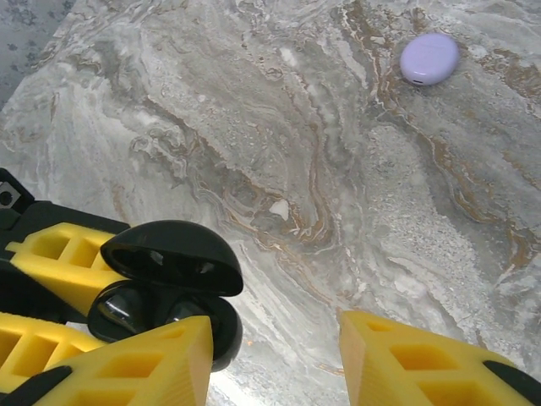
the closed lavender disc at (429, 58) distance from viewpoint ... 29.8 cm
relative depth the spot at pixel (515, 85) wrt the spot at pixel (512, 358) ... 5.1 cm
the spot at pixel (63, 294) camera depth ... 12.0 cm
viewer distance to the spot at pixel (26, 112) ... 51.6 cm
